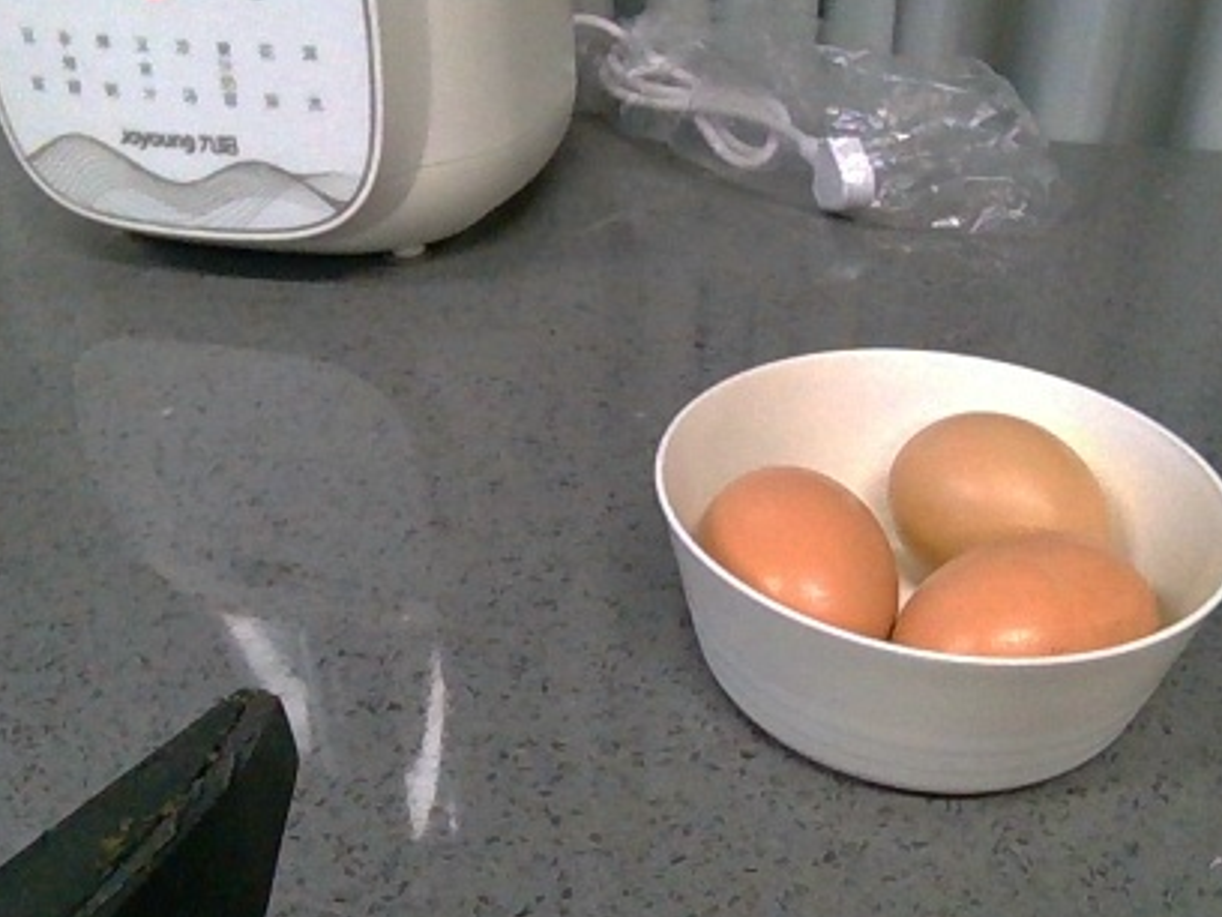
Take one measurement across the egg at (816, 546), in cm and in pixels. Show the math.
Physical span ≈ 4.3 cm
Opposite edges: (716, 496), (898, 587)
Span in the image = √((898 − 716)² + (587 − 496)²) = 203 px
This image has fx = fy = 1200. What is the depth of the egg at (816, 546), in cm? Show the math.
Depth = focal length × physical span / span in the image = 1200 × 4.3 / 203 = 25.4 cm
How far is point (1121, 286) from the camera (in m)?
0.472
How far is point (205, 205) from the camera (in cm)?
42.6
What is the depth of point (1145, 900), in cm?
21.5
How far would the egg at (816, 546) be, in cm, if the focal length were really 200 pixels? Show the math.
Depth = focal length × physical span / span in the image = 200 × 4.3 / 203 = 4.2 cm
